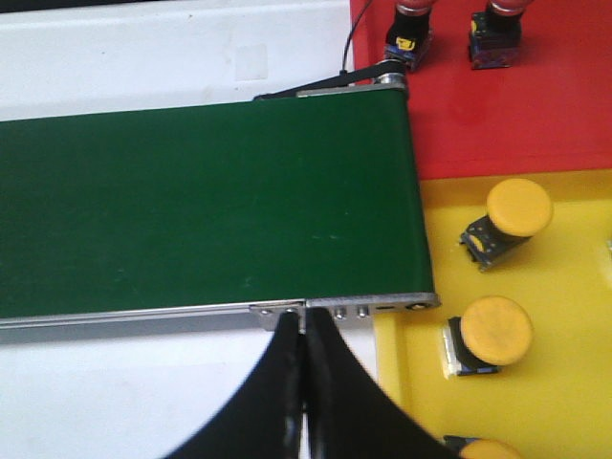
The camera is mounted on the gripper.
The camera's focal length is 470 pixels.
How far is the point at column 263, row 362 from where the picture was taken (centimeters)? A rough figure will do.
9 centimeters
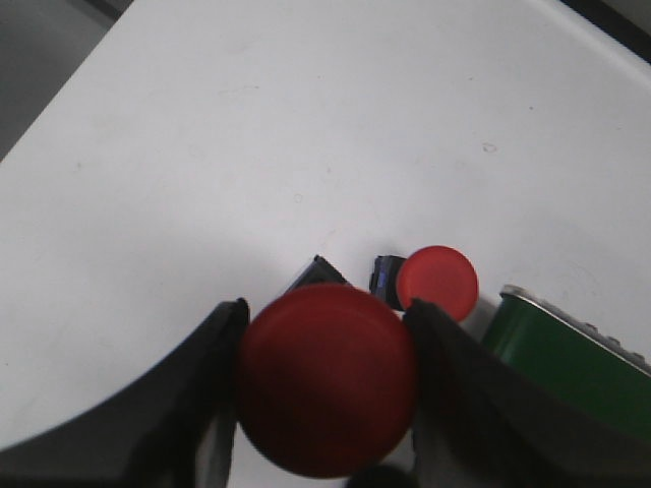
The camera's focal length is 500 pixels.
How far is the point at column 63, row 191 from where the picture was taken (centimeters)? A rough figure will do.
28 centimeters
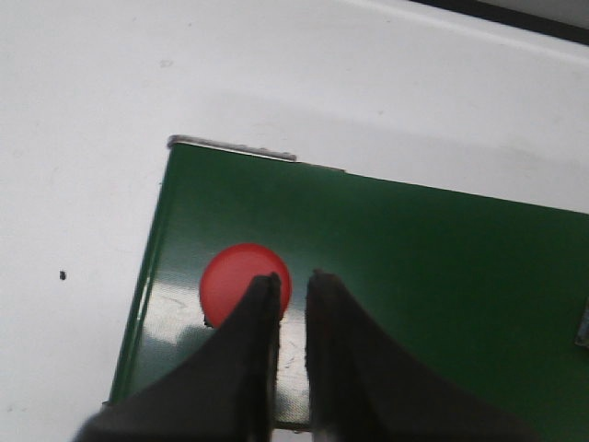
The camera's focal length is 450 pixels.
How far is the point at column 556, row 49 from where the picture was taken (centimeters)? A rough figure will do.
42 centimeters
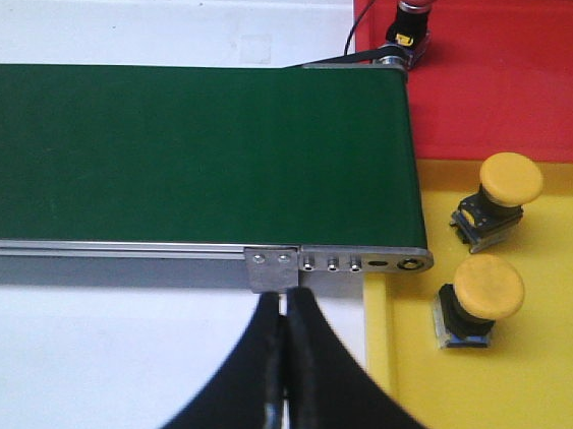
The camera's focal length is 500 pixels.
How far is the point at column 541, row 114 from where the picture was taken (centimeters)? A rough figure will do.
44 centimeters
